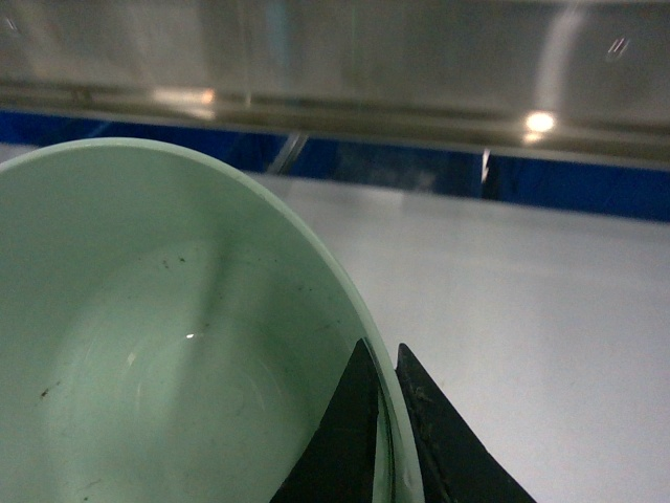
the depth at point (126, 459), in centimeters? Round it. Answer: 12 cm
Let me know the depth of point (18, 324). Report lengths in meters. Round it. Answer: 0.12 m
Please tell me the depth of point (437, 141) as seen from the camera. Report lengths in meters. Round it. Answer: 0.29 m
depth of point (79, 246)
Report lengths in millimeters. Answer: 111 mm
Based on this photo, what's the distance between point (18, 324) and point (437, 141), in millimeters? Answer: 255 mm
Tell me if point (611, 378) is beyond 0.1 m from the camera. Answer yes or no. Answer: Yes
